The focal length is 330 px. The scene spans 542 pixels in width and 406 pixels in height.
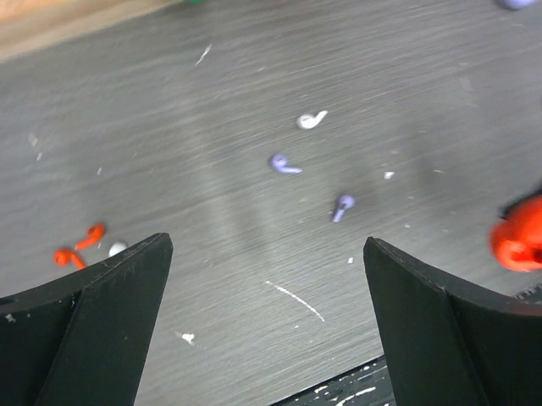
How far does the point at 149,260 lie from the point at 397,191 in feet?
1.056

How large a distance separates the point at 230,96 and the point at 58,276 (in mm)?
246

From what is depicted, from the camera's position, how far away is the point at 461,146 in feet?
1.302

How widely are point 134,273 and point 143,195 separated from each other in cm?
23.8

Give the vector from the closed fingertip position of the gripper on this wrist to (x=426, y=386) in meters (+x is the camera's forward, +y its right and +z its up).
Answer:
(-0.059, 0.045, -0.033)

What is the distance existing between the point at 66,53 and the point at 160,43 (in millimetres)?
90

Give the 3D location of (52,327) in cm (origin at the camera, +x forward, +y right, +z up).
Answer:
(6.8, -4.6, -2.6)

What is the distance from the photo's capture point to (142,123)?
1.089 ft

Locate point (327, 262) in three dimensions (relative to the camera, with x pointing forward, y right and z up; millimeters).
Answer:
(363, 61, -64)

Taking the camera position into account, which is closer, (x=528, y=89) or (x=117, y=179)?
(x=117, y=179)

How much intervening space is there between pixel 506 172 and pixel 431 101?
131mm

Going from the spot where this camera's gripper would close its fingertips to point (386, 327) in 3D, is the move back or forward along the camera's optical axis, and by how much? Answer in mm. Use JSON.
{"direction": "back", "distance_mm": 29}

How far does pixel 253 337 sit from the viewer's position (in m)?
0.346

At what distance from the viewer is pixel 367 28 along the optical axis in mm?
379

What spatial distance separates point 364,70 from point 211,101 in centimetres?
17.8

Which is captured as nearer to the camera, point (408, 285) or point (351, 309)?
point (408, 285)

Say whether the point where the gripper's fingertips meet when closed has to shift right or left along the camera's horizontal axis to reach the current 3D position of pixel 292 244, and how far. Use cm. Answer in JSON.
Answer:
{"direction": "right", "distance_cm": 2.5}

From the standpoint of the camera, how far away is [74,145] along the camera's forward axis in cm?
32.0

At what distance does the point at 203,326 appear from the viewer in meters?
0.337

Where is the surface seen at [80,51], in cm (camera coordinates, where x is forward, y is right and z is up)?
(32.3, -18.8, 15.1)

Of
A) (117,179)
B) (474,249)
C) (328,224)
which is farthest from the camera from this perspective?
(474,249)

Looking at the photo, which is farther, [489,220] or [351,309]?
[489,220]

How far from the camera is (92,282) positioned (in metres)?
0.088

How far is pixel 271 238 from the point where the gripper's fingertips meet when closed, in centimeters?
20.4

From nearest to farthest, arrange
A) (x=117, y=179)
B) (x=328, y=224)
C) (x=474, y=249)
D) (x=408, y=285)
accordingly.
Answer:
(x=408, y=285) → (x=117, y=179) → (x=328, y=224) → (x=474, y=249)

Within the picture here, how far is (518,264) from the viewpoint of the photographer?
0.565 ft

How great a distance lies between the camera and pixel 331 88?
0.369 m
